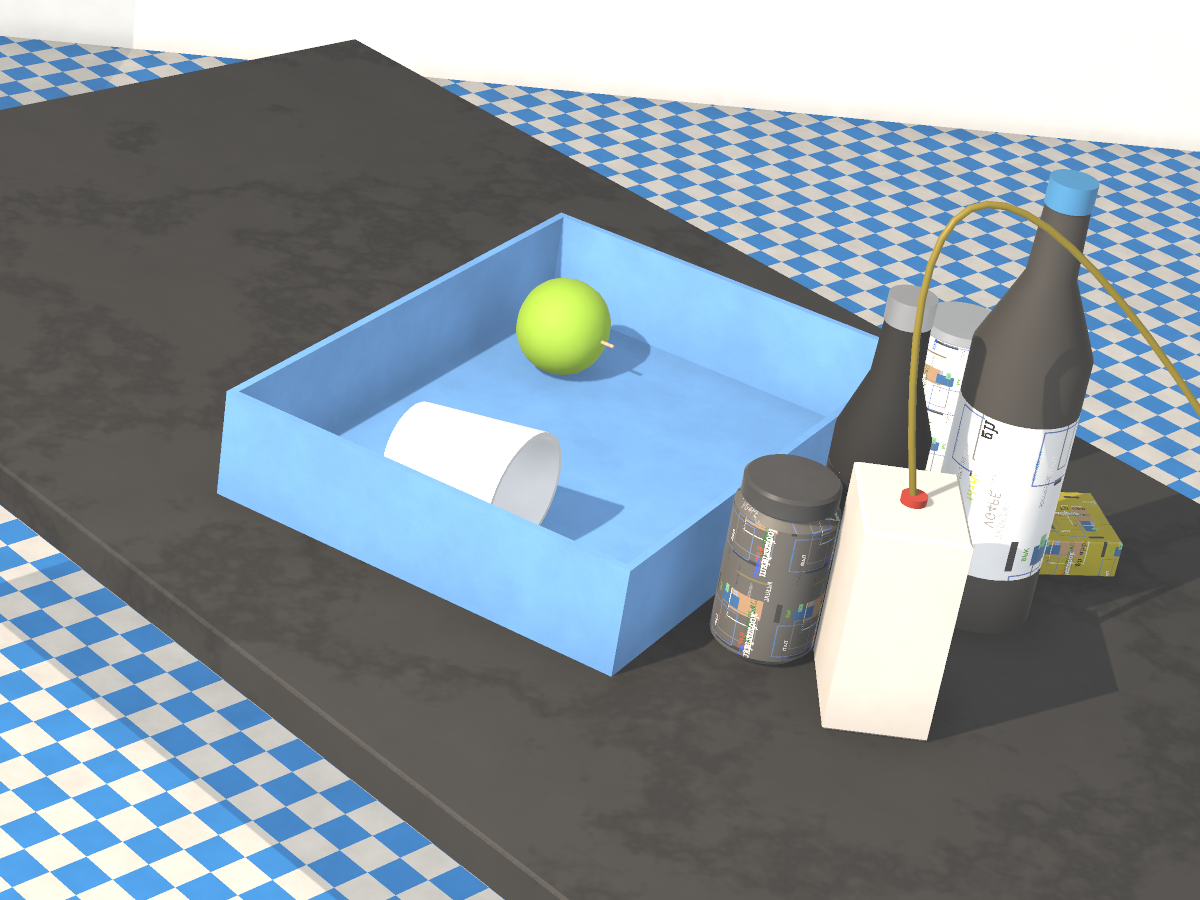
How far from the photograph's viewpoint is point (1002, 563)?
1811mm

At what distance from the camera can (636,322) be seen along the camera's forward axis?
211.8cm

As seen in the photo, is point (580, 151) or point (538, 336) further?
point (580, 151)

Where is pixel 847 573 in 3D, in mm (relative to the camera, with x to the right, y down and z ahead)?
(146, 73, 1691)

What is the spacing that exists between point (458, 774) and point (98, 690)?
4.771ft

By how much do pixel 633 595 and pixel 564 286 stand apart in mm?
376

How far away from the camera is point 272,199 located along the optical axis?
7.379 ft

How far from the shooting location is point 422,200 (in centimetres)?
228.9

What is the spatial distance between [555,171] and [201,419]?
54.7cm

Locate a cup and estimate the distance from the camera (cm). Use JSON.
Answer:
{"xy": [480, 457], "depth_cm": 178.3}

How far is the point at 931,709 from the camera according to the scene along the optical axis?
67.11 inches

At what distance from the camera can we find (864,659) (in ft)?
5.538

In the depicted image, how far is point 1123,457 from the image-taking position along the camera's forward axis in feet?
12.493

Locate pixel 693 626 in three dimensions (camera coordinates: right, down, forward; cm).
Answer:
(5.8, 11.0, 179.2)

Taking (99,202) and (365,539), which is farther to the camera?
(99,202)

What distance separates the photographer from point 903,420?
1.730 m

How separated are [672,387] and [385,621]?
1.299 ft

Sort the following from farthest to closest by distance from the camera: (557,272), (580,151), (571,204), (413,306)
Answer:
1. (580,151)
2. (571,204)
3. (557,272)
4. (413,306)
